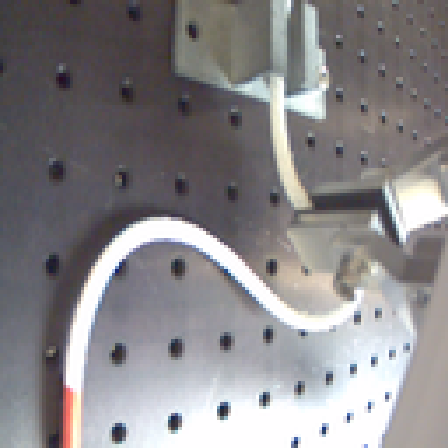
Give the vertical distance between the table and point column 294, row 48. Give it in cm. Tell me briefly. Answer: It's 2.3 cm up.
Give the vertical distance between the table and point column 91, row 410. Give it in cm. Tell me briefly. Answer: Its height is 0.0 cm.
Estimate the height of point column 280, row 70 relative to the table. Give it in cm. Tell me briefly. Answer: Its height is 2.8 cm.
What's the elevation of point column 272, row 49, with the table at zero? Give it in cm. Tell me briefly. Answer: Its height is 2.8 cm.
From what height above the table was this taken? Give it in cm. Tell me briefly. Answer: The camera is at 13.0 cm.
